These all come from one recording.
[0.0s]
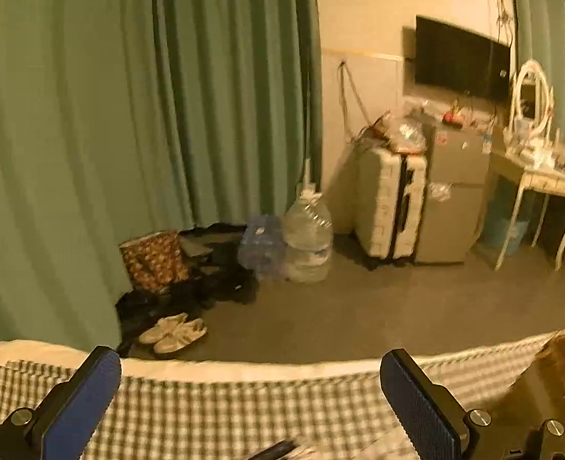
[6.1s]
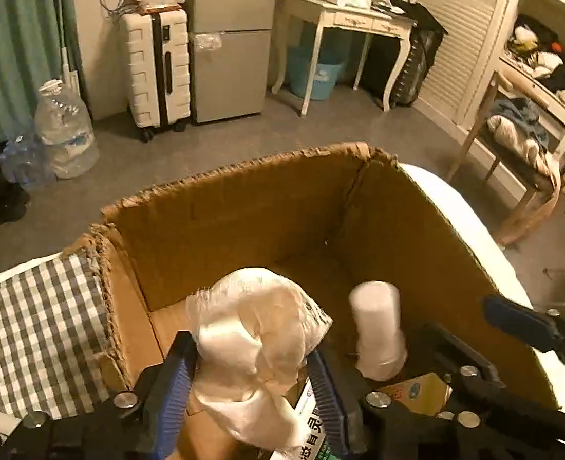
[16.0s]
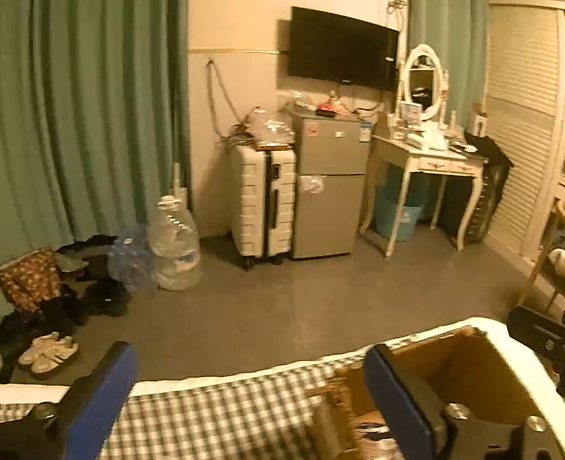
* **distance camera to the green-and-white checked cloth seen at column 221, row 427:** 0.3 meters
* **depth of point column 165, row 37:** 1.4 meters
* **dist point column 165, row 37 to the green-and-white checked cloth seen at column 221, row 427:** 1.8 meters
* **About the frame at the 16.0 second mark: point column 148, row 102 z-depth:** 1.6 meters
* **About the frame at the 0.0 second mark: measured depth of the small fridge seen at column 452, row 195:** 1.5 meters
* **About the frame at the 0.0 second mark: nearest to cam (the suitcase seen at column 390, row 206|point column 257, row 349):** Point column 257, row 349
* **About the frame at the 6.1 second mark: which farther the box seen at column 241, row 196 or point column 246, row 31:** Point column 246, row 31
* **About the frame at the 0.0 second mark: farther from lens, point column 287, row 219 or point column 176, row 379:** Point column 287, row 219
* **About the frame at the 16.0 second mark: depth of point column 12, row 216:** 1.1 meters
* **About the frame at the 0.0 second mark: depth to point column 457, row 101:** 1.6 meters
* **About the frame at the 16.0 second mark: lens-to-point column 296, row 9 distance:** 1.4 meters
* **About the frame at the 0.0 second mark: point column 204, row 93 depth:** 1.7 meters
